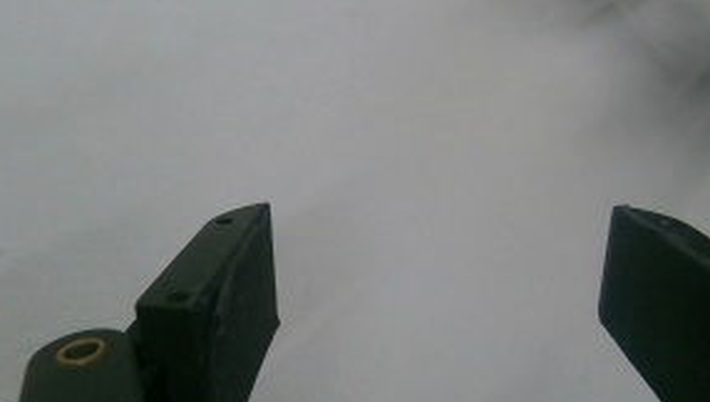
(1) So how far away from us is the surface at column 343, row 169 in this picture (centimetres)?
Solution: 20.1 centimetres or so.
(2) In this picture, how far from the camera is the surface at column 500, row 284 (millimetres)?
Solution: I'd estimate 199 millimetres.
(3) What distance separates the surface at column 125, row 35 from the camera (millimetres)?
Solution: 198 millimetres, roughly.
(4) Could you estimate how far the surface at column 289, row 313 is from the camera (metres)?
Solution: Looks like 0.165 metres.
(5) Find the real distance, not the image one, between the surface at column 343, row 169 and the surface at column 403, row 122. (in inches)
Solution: Best guess: 1.5 inches.
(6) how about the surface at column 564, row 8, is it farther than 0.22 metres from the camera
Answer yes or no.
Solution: yes
